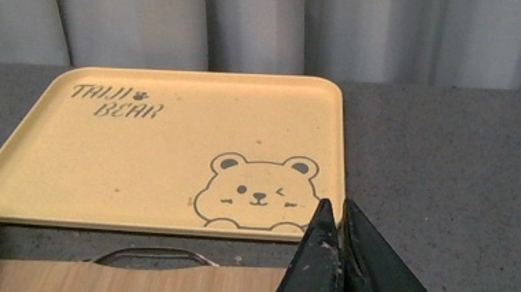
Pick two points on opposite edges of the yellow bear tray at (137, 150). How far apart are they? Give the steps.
True size ≈ 31.5 cm
Edge pixels: (4, 144), (342, 161)
Apparent size = sqrt((342 - 4)^2 + (161 - 144)^2) = 338 px
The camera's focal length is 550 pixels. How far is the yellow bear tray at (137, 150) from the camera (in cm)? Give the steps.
Depth = focal length * true size / apparent size = 550 * 31.5 / 338 = 51.3 cm
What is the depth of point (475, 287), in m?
0.386
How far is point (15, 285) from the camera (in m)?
0.369
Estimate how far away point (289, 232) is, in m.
0.427
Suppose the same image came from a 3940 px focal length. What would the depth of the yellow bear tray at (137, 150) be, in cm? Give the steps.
Depth = focal length * true size / apparent size = 3940 * 31.5 / 338 = 367.2 cm
